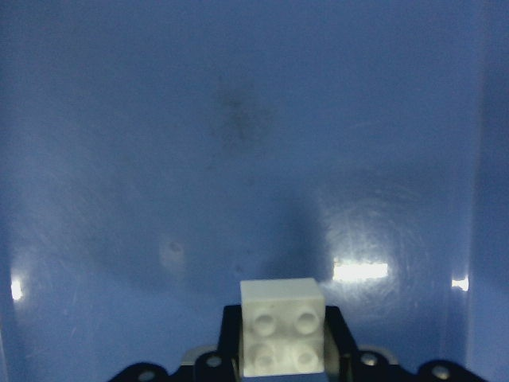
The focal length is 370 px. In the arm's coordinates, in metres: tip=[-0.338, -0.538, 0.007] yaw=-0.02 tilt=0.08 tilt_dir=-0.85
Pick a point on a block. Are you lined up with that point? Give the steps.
Block: at (283, 310)
Where the gripper would land: (285, 324)
Error right in the image ≈ -0.002 m
Error up in the image ≈ 0.016 m
Image right, in the arm's axes = (cos(yaw), sin(yaw)) = (cos(-0.02), sin(-0.02)) = (1.000, -0.020)
Image up, in the arm's axes = (-sin(yaw), cos(yaw)) = (0.020, 1.000)
Move = error right · image right + error up · image up = -0.002 · (1.000, -0.020) + 0.016 · (0.020, 1.000) = (-0.002, 0.016) m
New position = tip + move = (-0.338, -0.538) + (-0.002, 0.016) = (-0.340, -0.522) m
Distance to move = √((-0.002)² + 0.016²) = 0.016 m
Lined up (within 0.02 m)? 0.016 < 0.02, so yes
